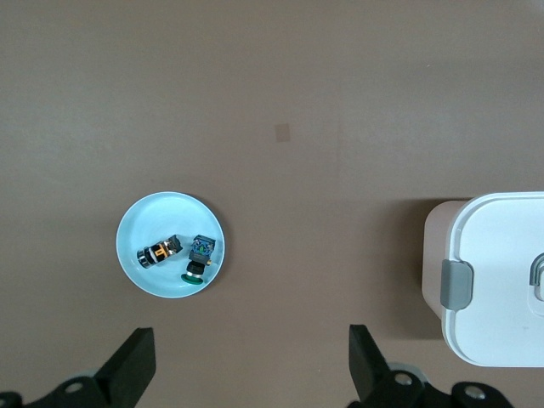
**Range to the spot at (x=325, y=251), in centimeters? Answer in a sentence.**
I'd estimate 57.3 centimeters.

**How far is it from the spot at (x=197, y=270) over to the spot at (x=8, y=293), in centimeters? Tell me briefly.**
approx 35.4 centimeters

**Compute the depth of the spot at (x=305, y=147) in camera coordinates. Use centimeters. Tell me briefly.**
Depth: 55.2 centimeters.

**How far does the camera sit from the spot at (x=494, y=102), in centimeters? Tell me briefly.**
54.1 centimeters, roughly.

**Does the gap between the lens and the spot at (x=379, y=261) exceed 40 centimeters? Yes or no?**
Yes

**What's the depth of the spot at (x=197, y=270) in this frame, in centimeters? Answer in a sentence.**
It's 55.0 centimeters away.

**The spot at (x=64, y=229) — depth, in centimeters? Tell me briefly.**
Estimated at 57.2 centimeters.

